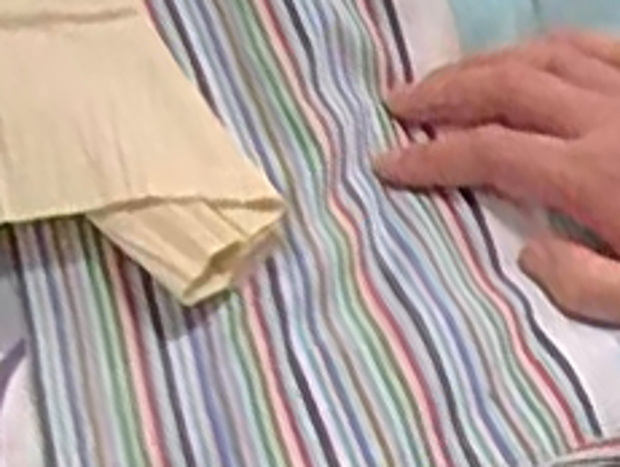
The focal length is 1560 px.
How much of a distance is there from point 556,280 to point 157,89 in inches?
5.52

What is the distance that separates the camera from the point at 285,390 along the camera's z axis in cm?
45.5

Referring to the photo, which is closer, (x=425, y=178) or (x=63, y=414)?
(x=63, y=414)

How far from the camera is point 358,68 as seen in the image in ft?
1.722

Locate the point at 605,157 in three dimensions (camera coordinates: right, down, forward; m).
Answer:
(0.091, -0.023, 0.480)

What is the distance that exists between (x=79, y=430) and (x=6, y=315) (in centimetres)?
4.7

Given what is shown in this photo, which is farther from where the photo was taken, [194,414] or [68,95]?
[68,95]

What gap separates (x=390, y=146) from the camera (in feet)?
1.691

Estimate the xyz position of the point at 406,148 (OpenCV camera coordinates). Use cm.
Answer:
(3.1, -2.7, 50.0)

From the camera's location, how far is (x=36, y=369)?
18.08 inches

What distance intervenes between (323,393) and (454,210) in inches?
3.01

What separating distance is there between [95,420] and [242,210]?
7.6 cm

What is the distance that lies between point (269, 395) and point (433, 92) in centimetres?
12.7

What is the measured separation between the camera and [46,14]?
51.7 centimetres

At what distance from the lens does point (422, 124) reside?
0.514m

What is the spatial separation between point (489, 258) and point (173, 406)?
4.36 inches

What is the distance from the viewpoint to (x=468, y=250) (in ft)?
1.591

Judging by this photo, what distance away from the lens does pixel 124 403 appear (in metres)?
0.445

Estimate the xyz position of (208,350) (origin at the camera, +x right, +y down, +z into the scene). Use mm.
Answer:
(-30, 34, 455)

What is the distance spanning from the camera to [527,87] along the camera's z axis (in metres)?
0.505

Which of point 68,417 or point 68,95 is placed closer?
point 68,417
